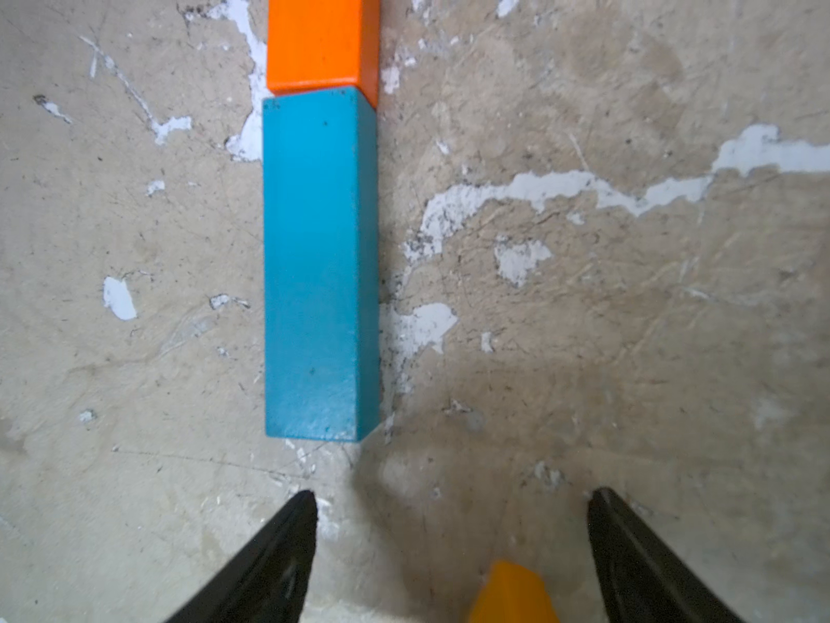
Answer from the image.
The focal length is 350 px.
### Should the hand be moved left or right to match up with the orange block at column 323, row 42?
Left!

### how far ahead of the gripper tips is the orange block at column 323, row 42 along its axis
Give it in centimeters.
Still 5.5 cm.

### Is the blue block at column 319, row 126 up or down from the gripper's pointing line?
It's up.

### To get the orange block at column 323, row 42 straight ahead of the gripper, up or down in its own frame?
Move the gripper up.

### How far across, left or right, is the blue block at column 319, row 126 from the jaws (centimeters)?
It comes to 3.7 cm left.

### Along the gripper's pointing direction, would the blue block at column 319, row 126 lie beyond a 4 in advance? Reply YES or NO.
NO.

